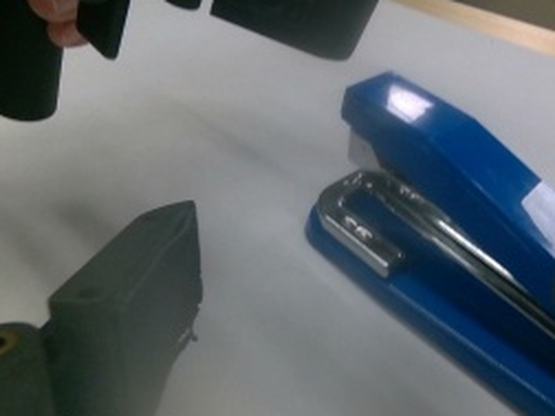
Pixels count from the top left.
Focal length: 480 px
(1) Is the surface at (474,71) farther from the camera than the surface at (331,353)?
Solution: Yes.
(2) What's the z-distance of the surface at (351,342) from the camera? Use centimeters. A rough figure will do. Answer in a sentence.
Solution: The surface at (351,342) appears at a camera distance of 16cm.
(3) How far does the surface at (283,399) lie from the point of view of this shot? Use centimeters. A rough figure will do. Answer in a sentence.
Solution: The camera's distance to the surface at (283,399) comes out to 14cm.
